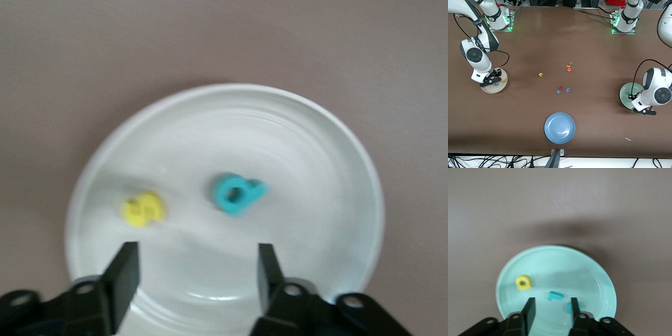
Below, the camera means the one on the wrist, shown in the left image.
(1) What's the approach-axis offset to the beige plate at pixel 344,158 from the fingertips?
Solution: Approximately 5.1 cm
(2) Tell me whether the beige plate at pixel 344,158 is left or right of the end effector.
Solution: Right
